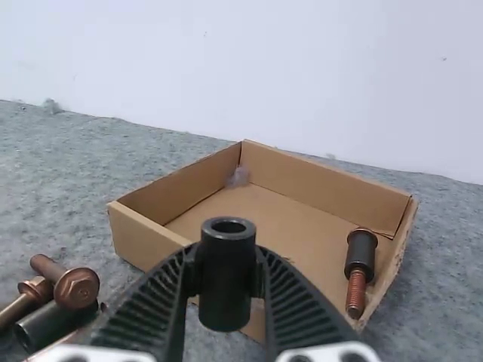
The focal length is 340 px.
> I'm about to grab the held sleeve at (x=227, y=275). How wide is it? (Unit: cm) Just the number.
1.8
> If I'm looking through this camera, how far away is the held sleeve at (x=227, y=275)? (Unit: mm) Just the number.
113
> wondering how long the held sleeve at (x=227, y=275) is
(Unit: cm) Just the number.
3.9
